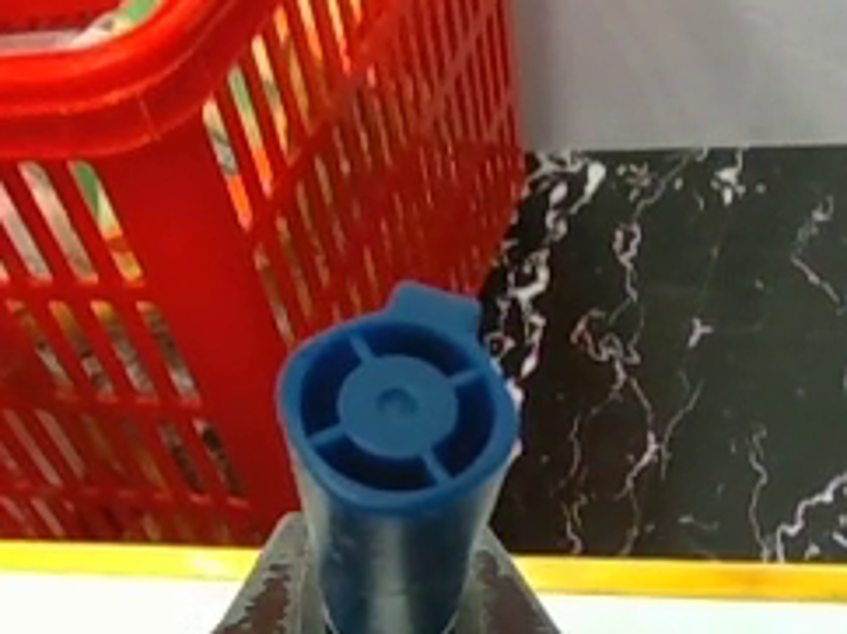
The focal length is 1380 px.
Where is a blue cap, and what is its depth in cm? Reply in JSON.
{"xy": [393, 404], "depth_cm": 7.6}
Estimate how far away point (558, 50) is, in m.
0.63
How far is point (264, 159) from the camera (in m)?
0.38
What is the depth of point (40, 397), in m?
0.43
